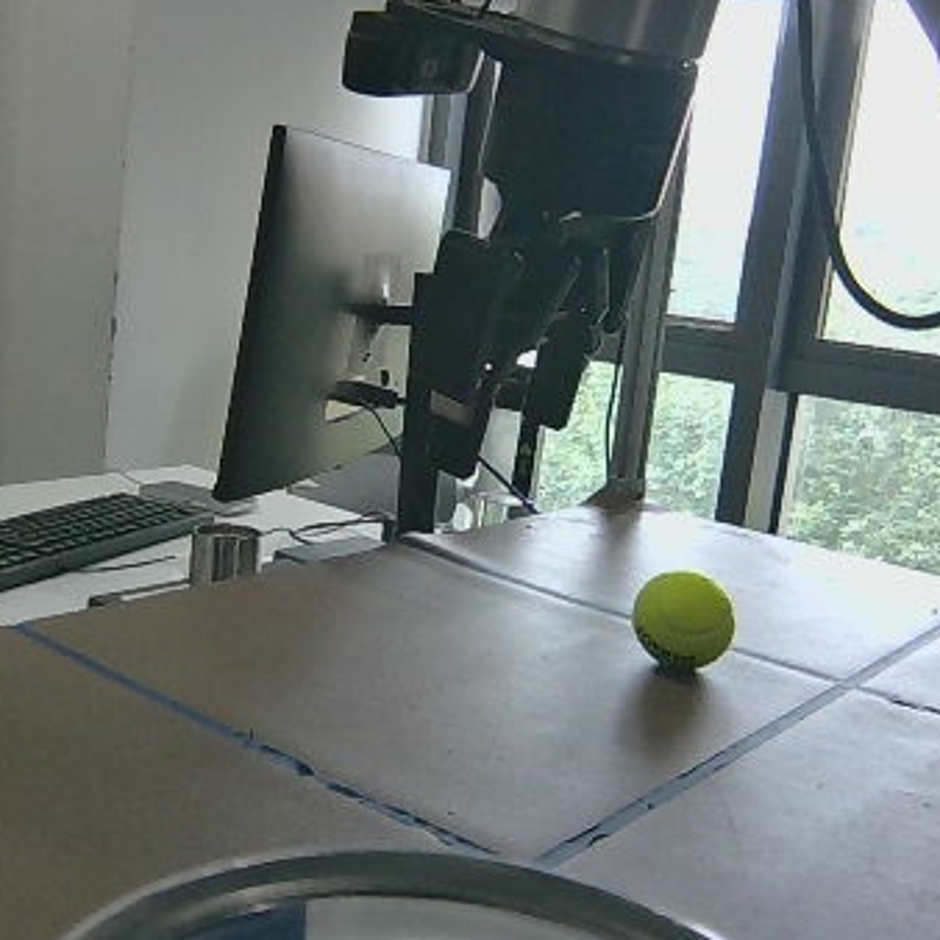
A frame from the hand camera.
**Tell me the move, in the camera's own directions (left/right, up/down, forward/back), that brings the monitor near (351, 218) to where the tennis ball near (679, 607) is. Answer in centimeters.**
right by 21.4 / down by 31.9 / back by 35.0

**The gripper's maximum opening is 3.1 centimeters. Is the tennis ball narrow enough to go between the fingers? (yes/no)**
No.

